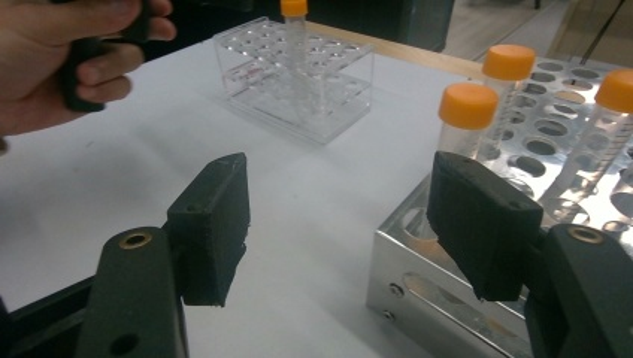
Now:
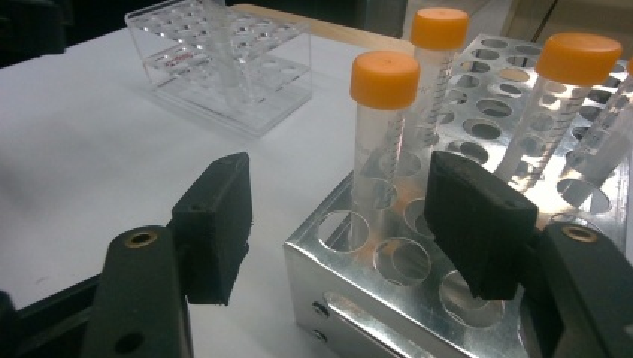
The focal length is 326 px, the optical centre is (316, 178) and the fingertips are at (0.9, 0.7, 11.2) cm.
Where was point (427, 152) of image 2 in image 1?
[490, 164]
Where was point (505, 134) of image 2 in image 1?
[561, 152]
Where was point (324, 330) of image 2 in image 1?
[394, 310]
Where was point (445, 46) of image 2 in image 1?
[514, 78]
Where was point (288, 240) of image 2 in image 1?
[379, 229]
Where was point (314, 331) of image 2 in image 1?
[384, 311]
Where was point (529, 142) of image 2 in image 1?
[584, 159]
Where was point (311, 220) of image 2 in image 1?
[395, 214]
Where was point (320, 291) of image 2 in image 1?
[400, 273]
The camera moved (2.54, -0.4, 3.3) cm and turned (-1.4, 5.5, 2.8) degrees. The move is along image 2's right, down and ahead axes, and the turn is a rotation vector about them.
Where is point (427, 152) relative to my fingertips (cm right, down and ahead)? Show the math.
Same point in image 1: (490, 164)
Lens distortion: small
Without the rotation = (490, 164) rotated by (1.4, -5.5, -2.8) degrees = (451, 149)
Disparity in x = 451 - 427 = 24 px
Pixels from centre = 451 - 316 = 135 px
Depth = (focal length * move right - pixels from centre * move ahead) / disparity = (326 * 2.54 - 135 * 3.3) / 24 = (828.04 - 445.5) / 24 = 382.54 / 24 = 15.9 cm
Right of the camera = (x - centre x) * depth / focal length = (427 - 316) * 15.9 / 326 = 5.4 cm
Down from the camera = (y - centre y) * depth / focal length = (152 - 178) * 15.9 / 326 = -1.3 cm
From the fingertips = (right, down, depth) - fingertips = (5.4, -1.3, 15.9) - (0.9, 0.7, 11.2) = (4.5, -2.0, 4.7) cm
Between the fingers? no
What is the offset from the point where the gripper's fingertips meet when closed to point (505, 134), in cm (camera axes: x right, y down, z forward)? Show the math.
Same point in image 1: (561, 152)
Lens distortion: small
Without the rotation = (561, 152) rotated by (1.4, -5.5, -2.8) degrees = (514, 135)
Disparity in x = 514 - 505 = 9 px, too small to triangulate
Depth ~ 16.1 cm
Right of the camera = (x - centre x) * depth / focal length = (505 - 316) * 16.1 / 326 = 9.3 cm
Down from the camera = (y - centre y) * depth / focal length = (134 - 178) * 16.1 / 326 = -2.2 cm
From the fingertips = (right, down, depth) - fingertips = (9.3, -2.2, 16.1) - (0.9, 0.7, 11.2) = (8.4, -2.9, 4.9) cm
Between the fingers? no
